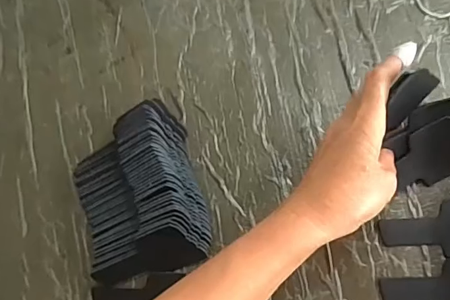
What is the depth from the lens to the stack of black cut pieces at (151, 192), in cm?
38.8
